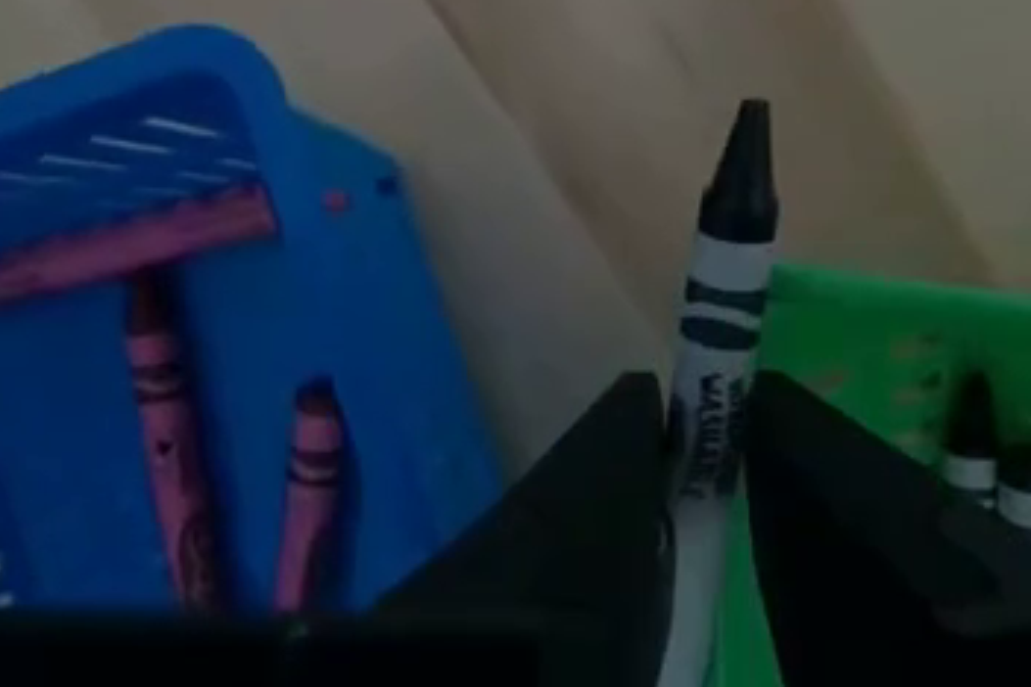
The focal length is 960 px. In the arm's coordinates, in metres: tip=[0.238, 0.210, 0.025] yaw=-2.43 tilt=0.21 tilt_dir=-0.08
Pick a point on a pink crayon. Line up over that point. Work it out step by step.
Pink crayon: pixel (218, 218)
Spot straight below the gripper: (710, 395)
Error right in the image ~ -0.075 m
Error up in the image ~ 0.013 m
Image right, in the arm's axes = (cos(yaw), sin(yaw)) = (cos(-2.43), sin(-2.43)) = (-0.757, -0.653)
Image up, in the arm's axes = (-sin(yaw), cos(yaw)) = (0.653, -0.757)
Move = error right * image right + error up * image up = -0.075 * (-0.757, -0.653) + 0.013 * (0.653, -0.757) = (0.065, 0.039) m
Target = tip + move = (0.238, 0.210) + (0.065, 0.039) = (0.303, 0.249) m
Distance to move = sqrt(0.065**2 + 0.039**2) = 0.076 m
Lined up before the move (within 0.02 m)? 0.076 >= 0.02, so no
